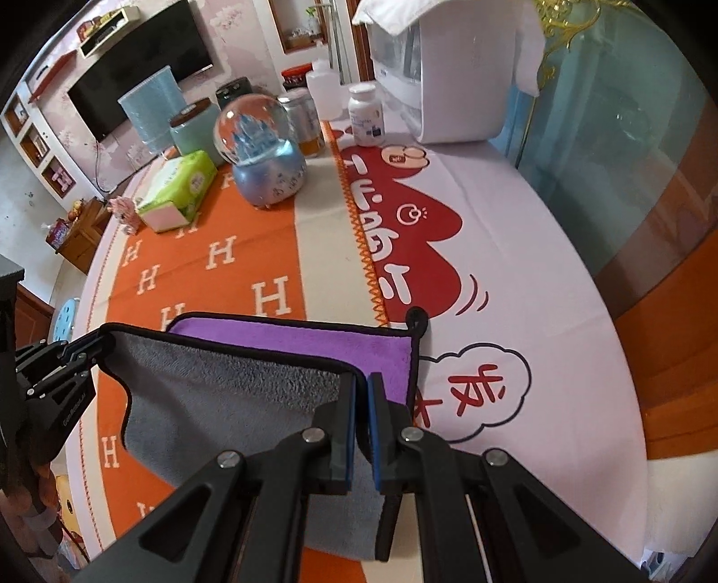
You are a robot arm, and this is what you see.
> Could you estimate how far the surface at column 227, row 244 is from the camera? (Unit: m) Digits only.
0.330
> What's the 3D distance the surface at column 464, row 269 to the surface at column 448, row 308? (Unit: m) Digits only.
0.050
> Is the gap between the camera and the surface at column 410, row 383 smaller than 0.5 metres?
yes
